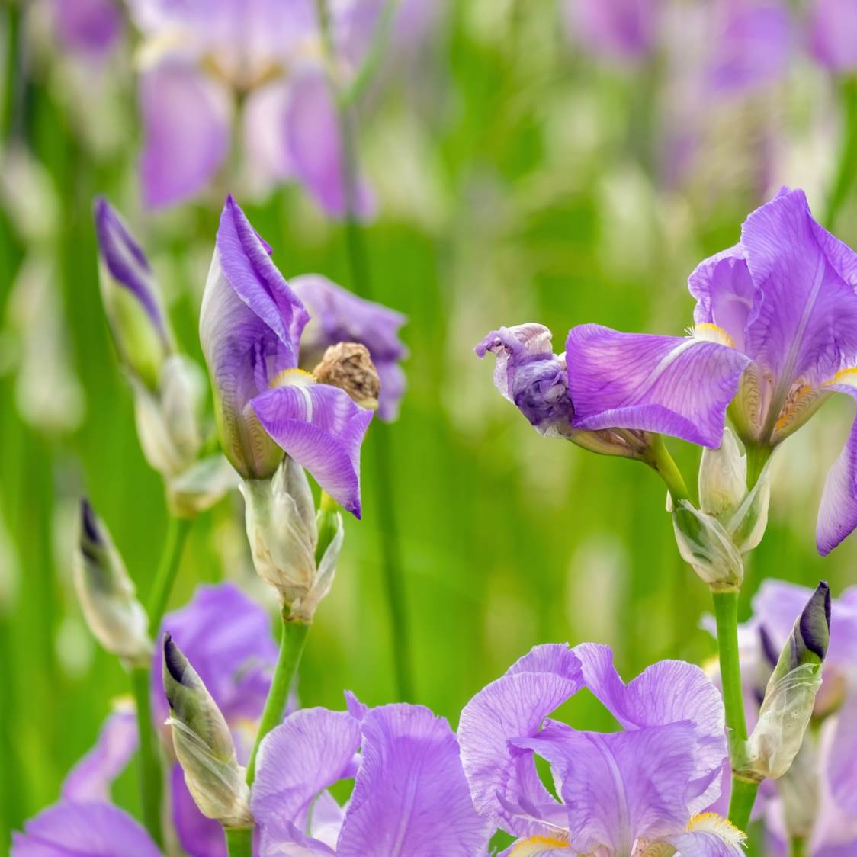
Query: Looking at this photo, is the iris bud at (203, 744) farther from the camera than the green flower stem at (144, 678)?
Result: no
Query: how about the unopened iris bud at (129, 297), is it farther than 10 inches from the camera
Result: yes
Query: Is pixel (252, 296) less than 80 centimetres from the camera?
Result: yes
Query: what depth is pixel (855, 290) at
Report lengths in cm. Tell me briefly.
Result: The distance from the camera to pixel (855, 290) is 48.8 centimetres.
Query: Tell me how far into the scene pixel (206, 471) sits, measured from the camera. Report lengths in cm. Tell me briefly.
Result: Pixel (206, 471) has a depth from the camera of 56.8 centimetres.
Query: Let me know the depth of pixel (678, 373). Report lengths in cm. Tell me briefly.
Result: The distance between the lens and pixel (678, 373) is 46.0 centimetres.
